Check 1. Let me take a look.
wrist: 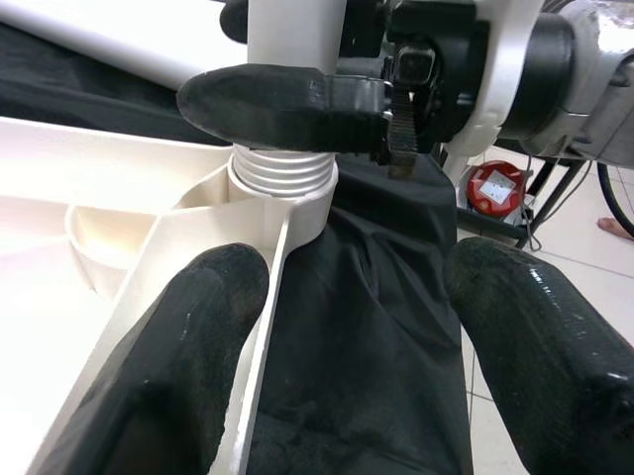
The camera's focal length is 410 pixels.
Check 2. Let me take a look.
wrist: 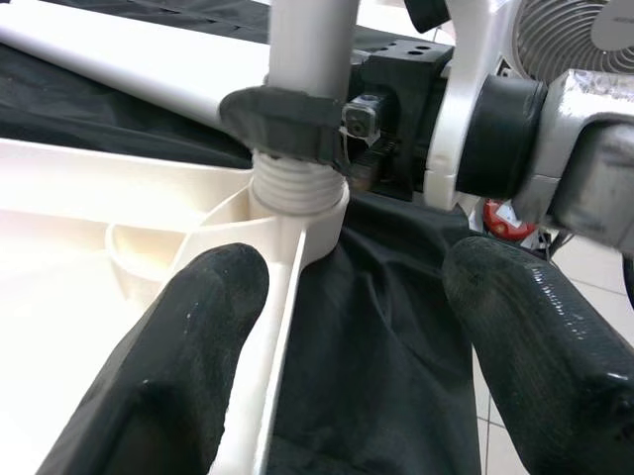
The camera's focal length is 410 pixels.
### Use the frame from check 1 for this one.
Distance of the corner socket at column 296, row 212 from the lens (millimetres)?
About 178 mm.

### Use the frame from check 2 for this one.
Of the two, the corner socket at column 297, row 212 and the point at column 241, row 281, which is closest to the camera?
The point at column 241, row 281.

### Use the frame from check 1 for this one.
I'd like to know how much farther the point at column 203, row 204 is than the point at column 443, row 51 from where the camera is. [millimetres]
About 61 mm.

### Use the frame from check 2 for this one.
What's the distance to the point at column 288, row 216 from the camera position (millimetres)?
About 195 mm.

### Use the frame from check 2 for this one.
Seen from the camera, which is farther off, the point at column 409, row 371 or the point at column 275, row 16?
The point at column 409, row 371.

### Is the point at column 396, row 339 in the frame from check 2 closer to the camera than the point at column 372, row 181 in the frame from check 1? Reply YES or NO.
YES.

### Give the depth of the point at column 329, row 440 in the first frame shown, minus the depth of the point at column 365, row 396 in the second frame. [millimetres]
-24 mm.

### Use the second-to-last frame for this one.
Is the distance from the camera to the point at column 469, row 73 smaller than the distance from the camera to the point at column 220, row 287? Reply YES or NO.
NO.

